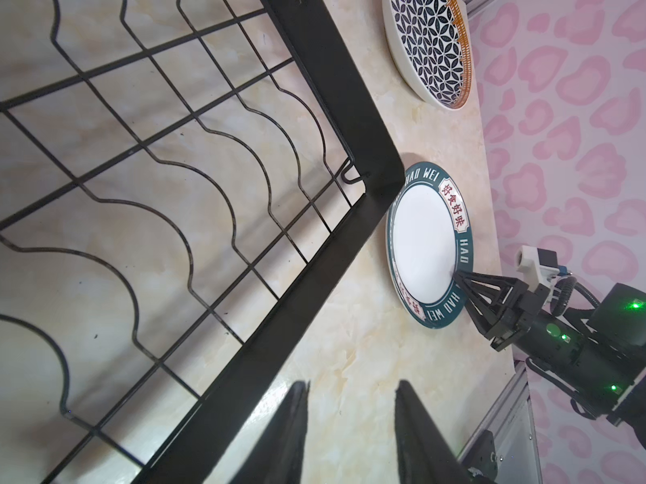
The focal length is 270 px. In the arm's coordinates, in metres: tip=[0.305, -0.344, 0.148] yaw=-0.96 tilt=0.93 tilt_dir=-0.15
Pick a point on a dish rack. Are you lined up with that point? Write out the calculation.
Dish rack: pixel (183, 459)
Where the gripper would land if lowered straight down: (226, 341)
Offset right in the image ≈ -0.032 m
Offset up in the image ≈ -0.040 m
Image right, in the arm's axes = (cos(yaw), sin(yaw)) = (cos(-0.96), sin(-0.96)) = (0.574, -0.819)
Image up, in the arm's axes = (-sin(yaw), cos(yaw)) = (0.819, 0.574)
Move = offset right × image right + offset up × image up = -0.032 × (0.574, -0.819) + (-0.040) × (0.819, 0.574) = (-0.051, 0.003) m
Goal = tip + move = (0.305, -0.344) + (-0.051, 0.003) = (0.254, -0.341) m
Distance to move = √((-0.051)² + 0.003²) = 0.051 m
Lined up (within 0.02 m)? 0.051 ≥ 0.02, so no
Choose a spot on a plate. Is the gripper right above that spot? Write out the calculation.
Plate: pixel (428, 220)
Where the gripper would land if lowered straight down: (226, 341)
Offset right in the image ≈ 0.260 m
Offset up in the image ≈ 0.119 m
Image right, in the arm's axes = (cos(yaw), sin(yaw)) = (cos(-0.96), sin(-0.96)) = (0.574, -0.819)
Image up, in the arm's axes = (-sin(yaw), cos(yaw)) = (0.819, 0.574)
Move = offset right × image right + offset up × image up = 0.260 × (0.574, -0.819) + 0.119 × (0.819, 0.574) = (0.247, -0.145) m
Goal = tip + move = (0.305, -0.344) + (0.247, -0.145) = (0.552, -0.489) m
Distance to move = √(0.247² + (-0.145)²) = 0.286 m
Lined up (within 0.02 m)? 0.286 ≥ 0.02, so no
